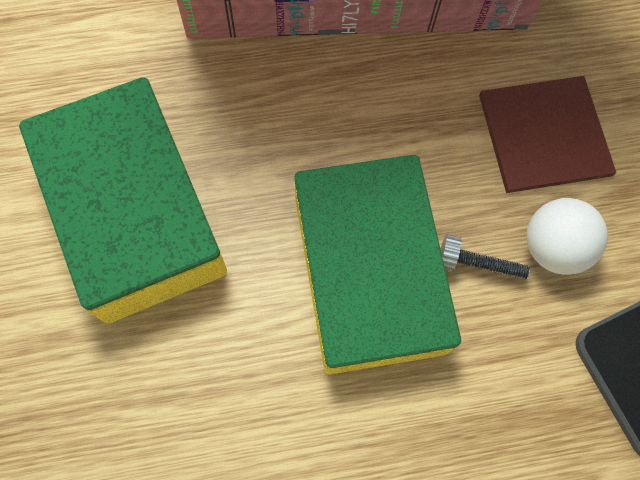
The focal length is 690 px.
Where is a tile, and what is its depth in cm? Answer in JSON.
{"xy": [546, 134], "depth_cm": 39.5}
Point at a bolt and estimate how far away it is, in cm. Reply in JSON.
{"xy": [478, 259], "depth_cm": 36.4}
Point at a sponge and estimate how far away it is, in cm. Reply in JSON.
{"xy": [374, 264], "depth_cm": 34.2}
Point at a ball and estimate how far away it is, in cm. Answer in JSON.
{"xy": [567, 236], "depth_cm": 34.2}
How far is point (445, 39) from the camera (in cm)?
41.9
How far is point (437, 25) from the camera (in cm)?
41.4
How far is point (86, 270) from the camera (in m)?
0.329
